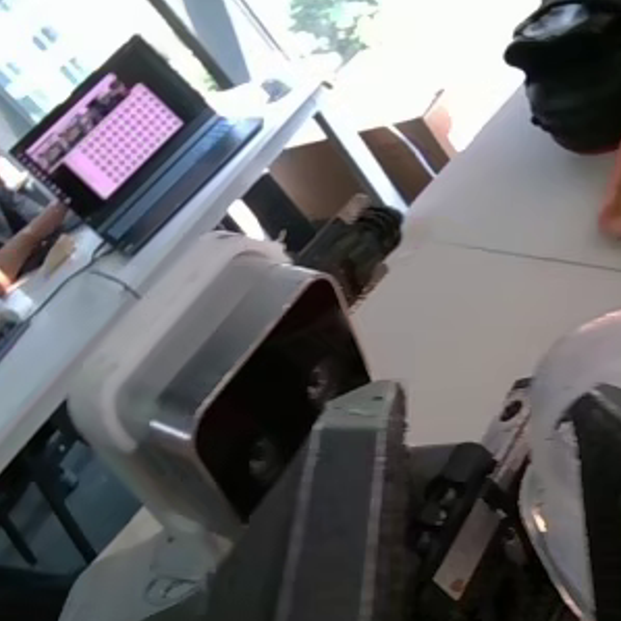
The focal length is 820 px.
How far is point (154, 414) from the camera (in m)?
0.126
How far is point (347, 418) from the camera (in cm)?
9.0
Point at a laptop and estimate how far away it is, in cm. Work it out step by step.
Location: (136, 142)
Opposite edges: (69, 206), (189, 86)
Size in pixels = √((189 − 69)² + (206 − 86)²) = 170 px
Physical size ≈ 33.2 cm
Depth = focal length × physical size ÷ size in pixels = 820 × 33.2 ÷ 170 = 160.1 cm
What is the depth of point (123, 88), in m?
1.544
